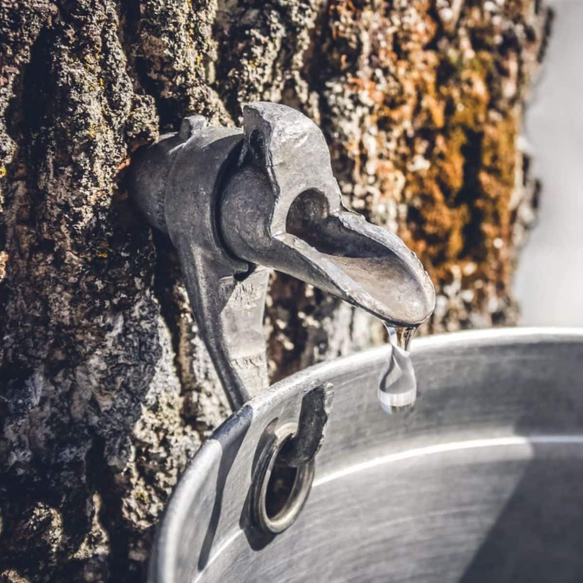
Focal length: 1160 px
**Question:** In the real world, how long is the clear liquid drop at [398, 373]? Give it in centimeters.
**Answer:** 1.7cm

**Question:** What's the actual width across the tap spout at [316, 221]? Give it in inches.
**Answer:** 0.7in

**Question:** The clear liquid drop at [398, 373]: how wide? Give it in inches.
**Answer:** 0.3in

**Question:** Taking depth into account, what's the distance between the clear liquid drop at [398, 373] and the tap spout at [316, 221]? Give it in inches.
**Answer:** 1.4in

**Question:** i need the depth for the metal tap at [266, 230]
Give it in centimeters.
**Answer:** 21.2cm

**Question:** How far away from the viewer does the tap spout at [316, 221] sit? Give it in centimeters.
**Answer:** 22.1cm

